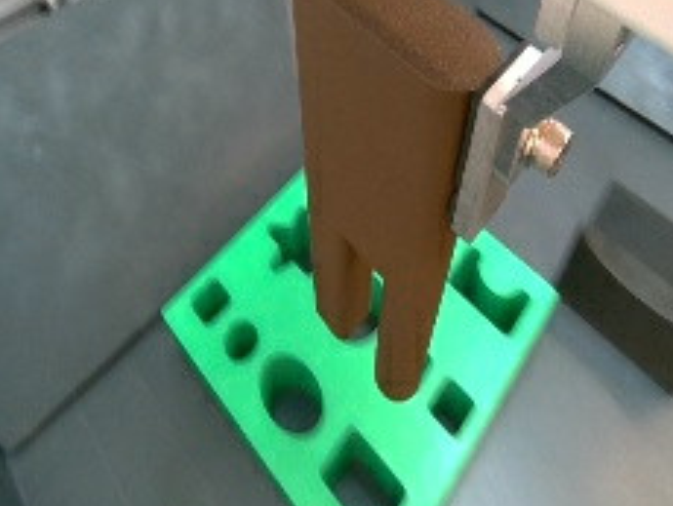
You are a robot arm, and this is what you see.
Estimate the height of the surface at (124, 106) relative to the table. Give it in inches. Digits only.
4.3
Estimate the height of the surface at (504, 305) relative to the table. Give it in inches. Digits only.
1.5
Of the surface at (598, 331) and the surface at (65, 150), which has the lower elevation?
surface at (598, 331)
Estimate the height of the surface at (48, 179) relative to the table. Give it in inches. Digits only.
4.0
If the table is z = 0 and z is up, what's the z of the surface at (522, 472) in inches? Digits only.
0.0
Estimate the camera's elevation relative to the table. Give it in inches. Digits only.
14.6
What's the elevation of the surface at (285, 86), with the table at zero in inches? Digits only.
2.2
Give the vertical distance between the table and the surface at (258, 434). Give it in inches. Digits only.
2.0
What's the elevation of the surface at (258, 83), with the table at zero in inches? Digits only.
2.7
